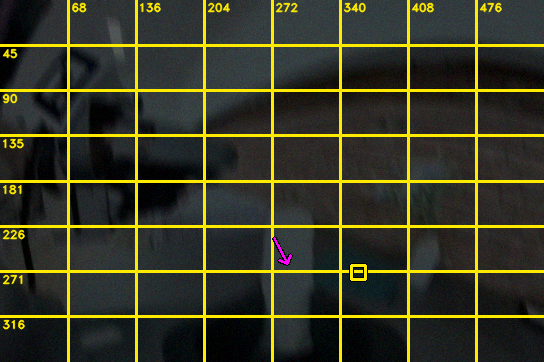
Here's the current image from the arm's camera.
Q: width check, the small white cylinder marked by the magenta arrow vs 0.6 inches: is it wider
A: yes
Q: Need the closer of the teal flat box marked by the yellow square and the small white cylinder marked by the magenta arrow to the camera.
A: the small white cylinder
